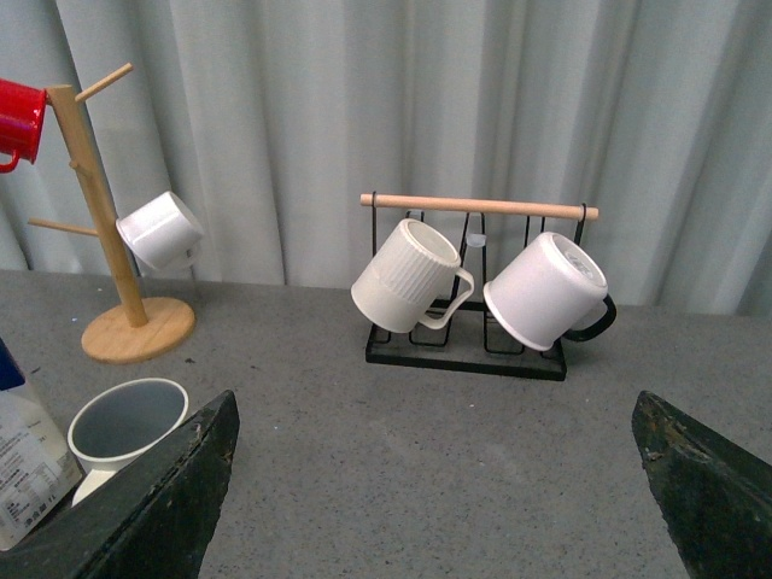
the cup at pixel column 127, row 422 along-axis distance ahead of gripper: 206 mm
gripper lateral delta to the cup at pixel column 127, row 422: 219 mm left
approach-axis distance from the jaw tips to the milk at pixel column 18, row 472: 150 mm
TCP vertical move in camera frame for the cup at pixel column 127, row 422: down
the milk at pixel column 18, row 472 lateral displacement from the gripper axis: 266 mm left
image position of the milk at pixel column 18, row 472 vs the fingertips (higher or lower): lower
